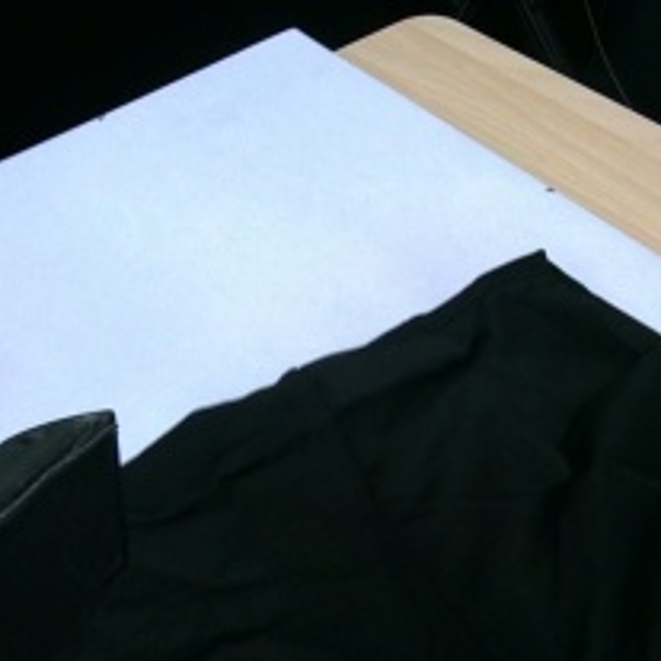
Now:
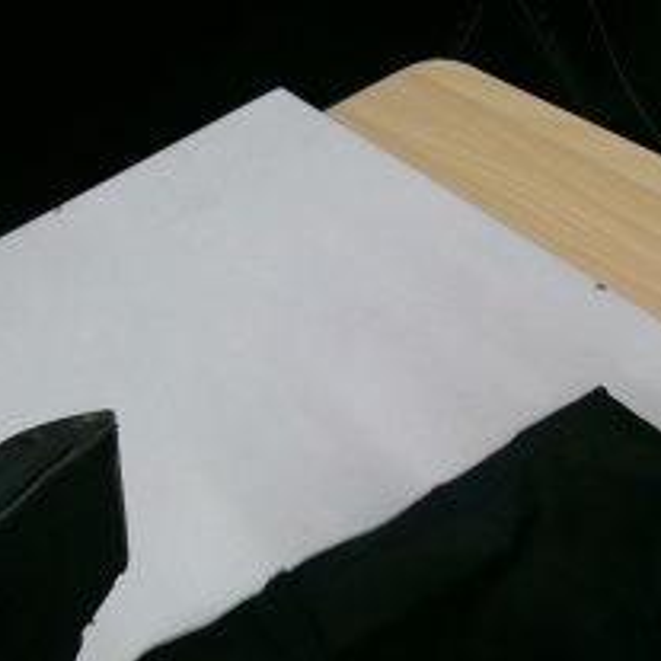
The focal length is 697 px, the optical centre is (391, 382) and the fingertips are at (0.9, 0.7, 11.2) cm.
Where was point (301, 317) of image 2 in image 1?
[308, 204]
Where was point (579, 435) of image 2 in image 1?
[519, 280]
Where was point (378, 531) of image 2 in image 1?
[368, 343]
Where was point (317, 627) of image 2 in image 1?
[323, 394]
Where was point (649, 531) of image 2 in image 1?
[567, 346]
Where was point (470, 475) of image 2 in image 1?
[440, 309]
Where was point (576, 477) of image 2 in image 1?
[515, 309]
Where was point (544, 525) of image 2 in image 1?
[491, 341]
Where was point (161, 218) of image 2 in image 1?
[190, 128]
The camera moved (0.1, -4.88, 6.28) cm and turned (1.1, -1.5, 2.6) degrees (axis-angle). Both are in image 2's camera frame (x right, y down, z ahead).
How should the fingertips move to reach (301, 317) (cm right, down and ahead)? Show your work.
In image 1: (308, 204)
Lens distortion: small
Without the rotation = (308, 204) rotated by (-1.1, 1.5, -2.6) degrees = (319, 222)
Shift in y = 222 - 317 = -95 px
Pixels from centre = 222 - 382 = -160 px
Depth = (focal length × move down - pixels from centre × move ahead) / shift = (697 × (-4.88) - (-160) × 6.28) / (-95) = (-3401.36 - (-1004.8)) / (-95) = -2396.56 / (-95) = 25.2 cm
Right of the camera = (x - centre x) × depth / focal length = (301 - 391) × 25.2 / 697 = -3.3 cm
Down from the camera = (y - centre y) × depth / focal length = (317 - 382) × 25.2 / 697 = -2.4 cm
From the fingertips = (right, down, depth) - fingertips = (-3.3, -2.4, 25.2) - (0.9, 0.7, 11.2) = (-4.2, -3.1, 14.0) cm
Would the fingertips close on that exact spot? no
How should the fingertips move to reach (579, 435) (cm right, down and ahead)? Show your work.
In image 1: (519, 280)
Lens distortion: small
Without the rotation = (519, 280) rotated by (-1.1, 1.5, -2.6) degrees = (533, 287)
Shift in y = 287 - 435 = -148 px
Pixels from centre = 287 - 382 = -95 px
Depth = (focal length × move down - pixels from centre × move ahead) / shift = (697 × (-4.88) - (-95) × 6.28) / (-148) = (-3401.36 - (-596.6)) / (-148) = -2804.76 / (-148) = 19.0 cm
Right of the camera = (x - centre x) × depth / focal length = (579 - 391) × 19.0 / 697 = 5.1 cm
Down from the camera = (y - centre y) × depth / focal length = (435 - 382) × 19.0 / 697 = 1.4 cm
From the fingertips = (right, down, depth) - fingertips = (5.1, 1.4, 19.0) - (0.9, 0.7, 11.2) = (4.2, 0.7, 7.8) cm
Would the fingertips close on that exact spot? no
